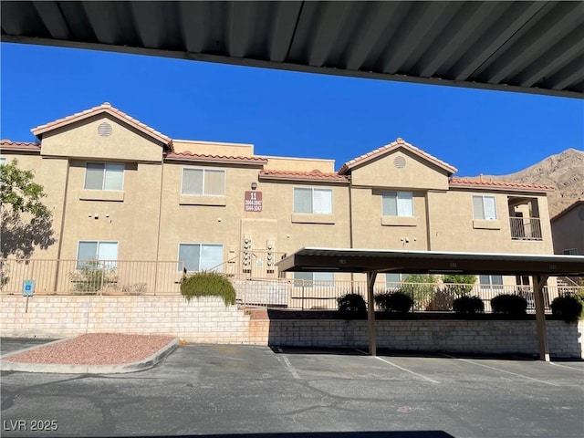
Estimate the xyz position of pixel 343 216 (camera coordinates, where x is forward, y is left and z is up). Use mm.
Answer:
(21953, -2496, 110)

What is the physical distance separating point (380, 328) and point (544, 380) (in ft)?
19.4

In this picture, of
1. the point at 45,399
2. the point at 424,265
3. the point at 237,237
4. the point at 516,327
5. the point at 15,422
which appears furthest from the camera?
the point at 237,237

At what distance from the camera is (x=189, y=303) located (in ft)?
50.6

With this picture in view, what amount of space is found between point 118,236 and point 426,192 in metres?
14.9

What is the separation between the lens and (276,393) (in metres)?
8.09

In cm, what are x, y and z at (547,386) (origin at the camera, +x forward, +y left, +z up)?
(1052, -593, -388)

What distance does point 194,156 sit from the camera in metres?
21.0

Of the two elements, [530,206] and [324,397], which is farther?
[530,206]

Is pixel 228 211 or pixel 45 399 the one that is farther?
pixel 228 211

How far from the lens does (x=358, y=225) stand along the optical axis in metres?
21.7

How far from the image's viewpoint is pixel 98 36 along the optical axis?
271 cm

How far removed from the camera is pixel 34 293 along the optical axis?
15.5m

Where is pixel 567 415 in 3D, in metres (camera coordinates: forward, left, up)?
(7.64, -4.64, -3.31)

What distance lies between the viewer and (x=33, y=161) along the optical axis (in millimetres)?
19906

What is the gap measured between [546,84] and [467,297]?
16.0 m

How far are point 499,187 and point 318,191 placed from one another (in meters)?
9.76

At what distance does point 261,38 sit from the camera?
2.79 m

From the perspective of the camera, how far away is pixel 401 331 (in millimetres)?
16531

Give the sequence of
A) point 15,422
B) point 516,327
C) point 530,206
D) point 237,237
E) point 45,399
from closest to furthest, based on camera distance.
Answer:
point 15,422 < point 45,399 < point 516,327 < point 237,237 < point 530,206

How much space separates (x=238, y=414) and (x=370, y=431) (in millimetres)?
1881

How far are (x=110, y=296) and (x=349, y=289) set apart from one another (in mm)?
8967

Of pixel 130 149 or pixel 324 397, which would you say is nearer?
pixel 324 397
